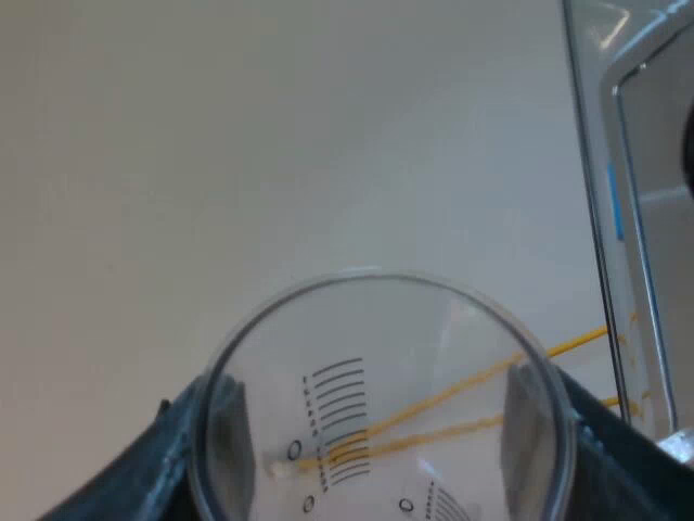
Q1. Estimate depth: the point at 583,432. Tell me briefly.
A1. The camera is separated from the point at 583,432 by 9.1 centimeters.

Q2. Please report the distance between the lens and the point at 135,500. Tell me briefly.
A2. The depth of the point at 135,500 is 7.6 centimeters.

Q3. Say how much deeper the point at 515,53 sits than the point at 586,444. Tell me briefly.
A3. The extra depth of the point at 515,53 over the point at 586,444 is 51.9 centimeters.

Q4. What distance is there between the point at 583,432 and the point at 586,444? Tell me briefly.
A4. Taking depth into account, the point at 583,432 and the point at 586,444 are 0.3 centimeters apart.

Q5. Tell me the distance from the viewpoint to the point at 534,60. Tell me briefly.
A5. The estimated depth of the point at 534,60 from the camera is 60.9 centimeters.

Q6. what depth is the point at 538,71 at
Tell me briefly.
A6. From the lens, the point at 538,71 is about 61.0 centimeters away.

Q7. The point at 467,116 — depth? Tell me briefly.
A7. Along the camera's viewing axis, the point at 467,116 is 60.2 centimeters out.

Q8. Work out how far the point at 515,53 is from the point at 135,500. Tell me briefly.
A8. The Euclidean distance from the point at 515,53 to the point at 135,500 measures 60.4 centimeters.

